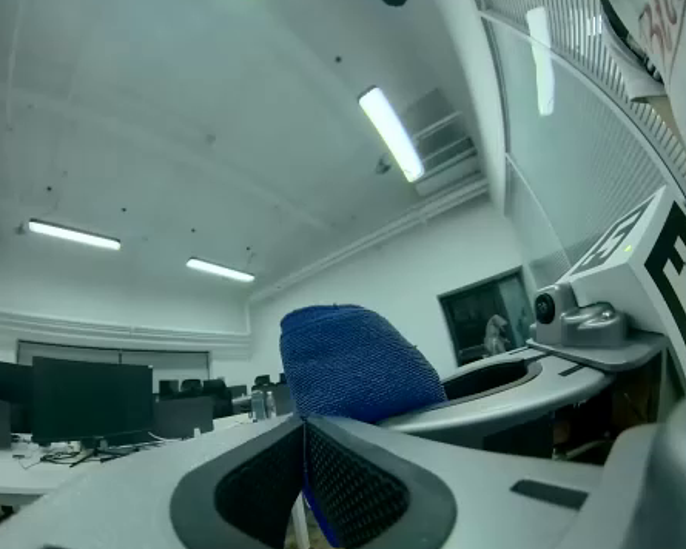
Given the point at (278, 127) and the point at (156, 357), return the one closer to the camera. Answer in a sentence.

Of the point at (278, 127) and the point at (156, 357), nearest the camera position is the point at (278, 127).

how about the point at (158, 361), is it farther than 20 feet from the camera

Nope.

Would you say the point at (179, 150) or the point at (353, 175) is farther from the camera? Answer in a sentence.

Given the point at (179, 150) and the point at (353, 175), the farther one from the lens is the point at (353, 175).

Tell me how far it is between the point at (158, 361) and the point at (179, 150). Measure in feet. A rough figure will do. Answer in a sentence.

The vector from the point at (158, 361) to the point at (179, 150) has a length of 12 feet.

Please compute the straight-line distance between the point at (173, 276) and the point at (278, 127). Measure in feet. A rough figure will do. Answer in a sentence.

The real-world distance between the point at (173, 276) and the point at (278, 127) is approximately 10 feet.

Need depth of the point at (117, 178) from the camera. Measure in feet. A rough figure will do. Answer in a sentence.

The point at (117, 178) lies at roughly 6 feet from the camera.

